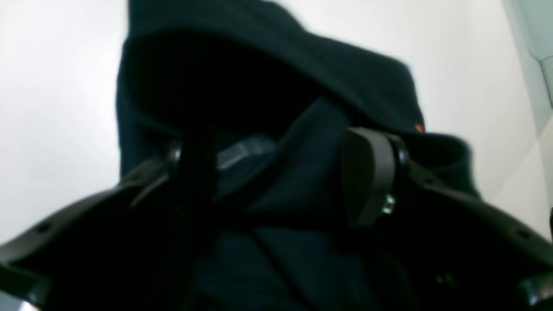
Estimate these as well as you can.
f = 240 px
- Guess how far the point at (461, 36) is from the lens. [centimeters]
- Around 29.9cm
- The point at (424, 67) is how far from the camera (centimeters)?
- Around 25.7cm
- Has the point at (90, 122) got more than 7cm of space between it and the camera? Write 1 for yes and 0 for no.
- 1
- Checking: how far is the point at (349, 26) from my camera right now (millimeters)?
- Around 225mm
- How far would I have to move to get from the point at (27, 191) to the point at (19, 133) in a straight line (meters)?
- Around 0.032m
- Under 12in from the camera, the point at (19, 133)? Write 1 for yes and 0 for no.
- 1
